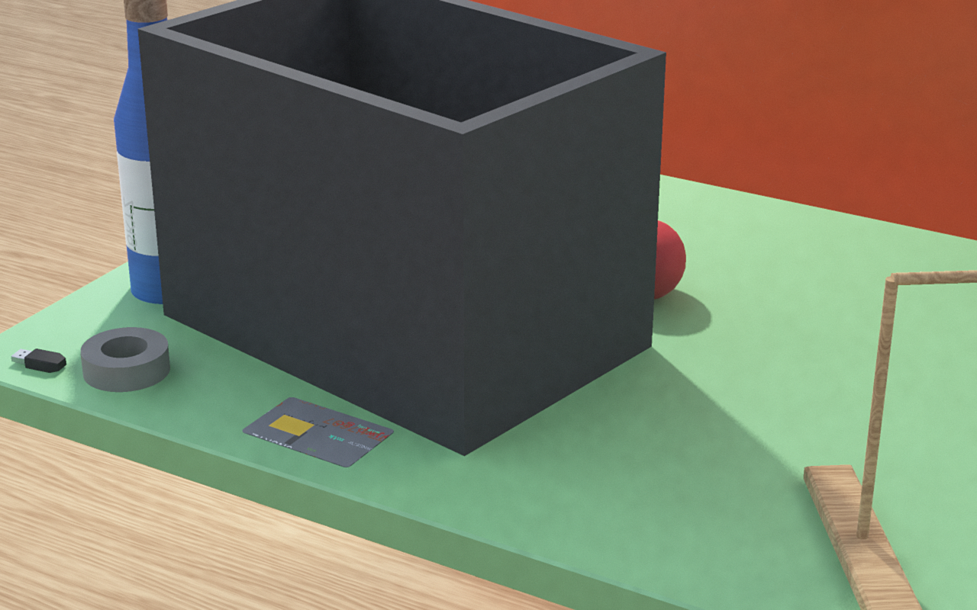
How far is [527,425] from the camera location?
1.157m

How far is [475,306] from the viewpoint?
1.083m

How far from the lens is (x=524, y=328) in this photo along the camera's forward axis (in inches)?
44.47

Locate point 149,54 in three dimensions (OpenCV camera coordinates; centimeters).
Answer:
(-23.2, -17.2, 120.1)

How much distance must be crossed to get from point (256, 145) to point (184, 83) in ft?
0.247

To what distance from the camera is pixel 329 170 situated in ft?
3.658

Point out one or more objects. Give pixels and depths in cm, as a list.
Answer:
- plug (40, 360): 121.7 cm

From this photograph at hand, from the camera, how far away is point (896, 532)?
1.045 meters

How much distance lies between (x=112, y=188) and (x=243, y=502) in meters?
1.059

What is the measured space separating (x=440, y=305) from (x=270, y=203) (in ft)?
0.511

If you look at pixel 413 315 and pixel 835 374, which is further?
pixel 835 374

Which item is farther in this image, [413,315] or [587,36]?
[587,36]

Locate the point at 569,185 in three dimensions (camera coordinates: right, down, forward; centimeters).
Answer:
(5.1, -7.6, 111.9)

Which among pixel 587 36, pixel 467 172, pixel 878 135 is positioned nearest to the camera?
pixel 467 172

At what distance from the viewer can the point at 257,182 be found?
1169mm

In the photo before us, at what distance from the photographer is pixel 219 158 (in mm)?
1188

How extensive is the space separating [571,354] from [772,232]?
32.2 centimetres

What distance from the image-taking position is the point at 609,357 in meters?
1.218
